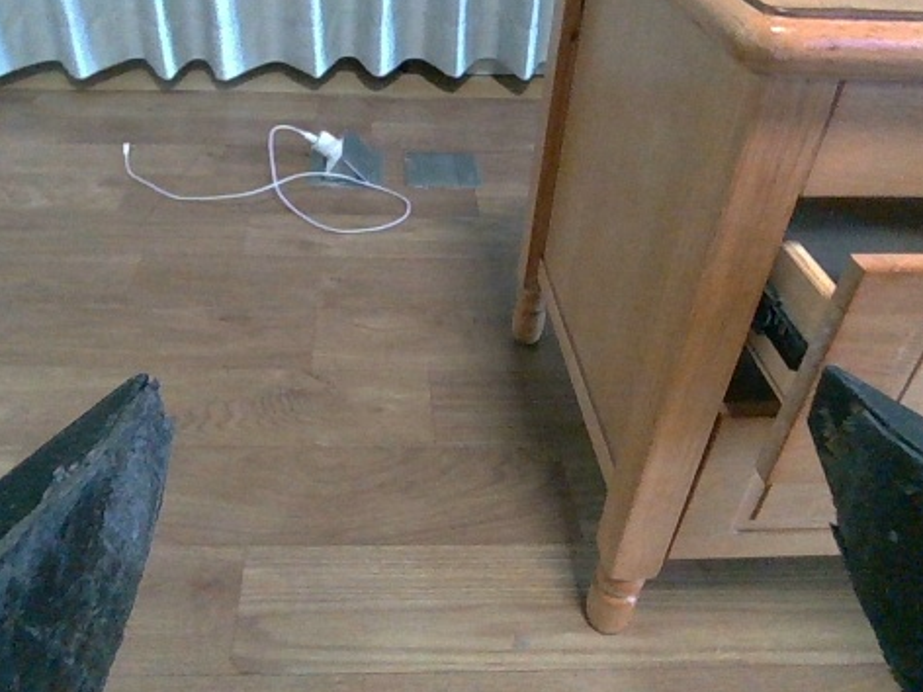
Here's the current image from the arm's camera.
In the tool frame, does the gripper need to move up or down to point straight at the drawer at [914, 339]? down
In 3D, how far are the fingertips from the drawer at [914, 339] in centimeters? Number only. 32.1
